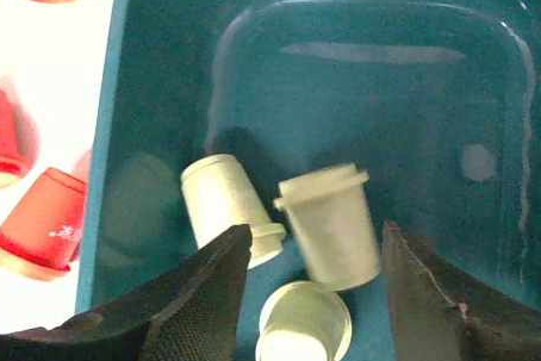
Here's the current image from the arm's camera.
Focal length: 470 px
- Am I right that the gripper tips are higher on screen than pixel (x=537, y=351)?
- yes
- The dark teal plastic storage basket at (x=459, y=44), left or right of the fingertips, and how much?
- 6.6 cm right
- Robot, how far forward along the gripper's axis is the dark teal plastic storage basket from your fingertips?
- 8.7 cm
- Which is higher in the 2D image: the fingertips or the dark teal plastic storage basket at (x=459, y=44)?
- the dark teal plastic storage basket at (x=459, y=44)
